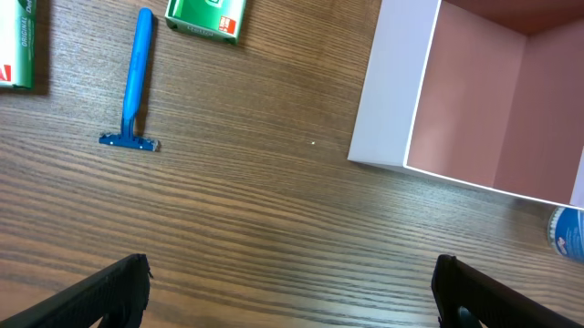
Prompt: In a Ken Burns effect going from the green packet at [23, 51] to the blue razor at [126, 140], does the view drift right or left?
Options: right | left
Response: right

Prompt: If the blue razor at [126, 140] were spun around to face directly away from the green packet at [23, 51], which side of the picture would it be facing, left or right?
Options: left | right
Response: right

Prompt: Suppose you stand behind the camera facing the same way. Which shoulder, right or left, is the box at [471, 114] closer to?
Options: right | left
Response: right

